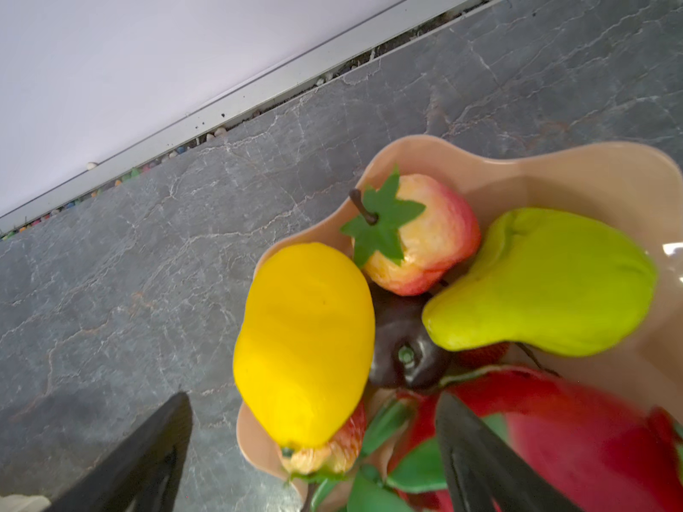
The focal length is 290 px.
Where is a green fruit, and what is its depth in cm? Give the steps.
Pixel: (556, 286)
Edges: (537, 346), (543, 208)
Size in the image = √((543 - 537)² + (346 - 208)²) = 138 px
Actual size ≈ 5.9 cm
Depth = focal length × actual size / size in the image = 290 × 5.9 / 138 = 12.4 cm
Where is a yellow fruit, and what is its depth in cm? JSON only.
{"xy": [303, 353], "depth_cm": 10.6}
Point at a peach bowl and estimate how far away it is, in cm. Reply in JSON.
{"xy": [613, 182], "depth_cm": 12.5}
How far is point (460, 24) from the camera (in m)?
0.199
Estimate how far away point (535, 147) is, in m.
0.186
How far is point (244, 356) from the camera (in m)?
0.115
